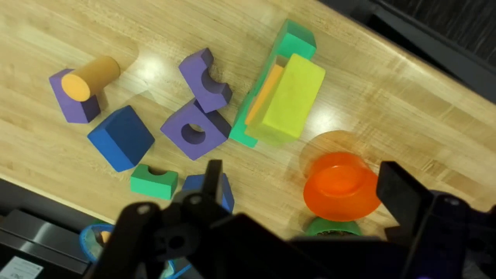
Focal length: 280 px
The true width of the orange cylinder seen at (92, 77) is 4 cm.
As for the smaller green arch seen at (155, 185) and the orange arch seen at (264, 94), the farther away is the smaller green arch.
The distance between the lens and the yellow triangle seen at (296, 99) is 27 cm.
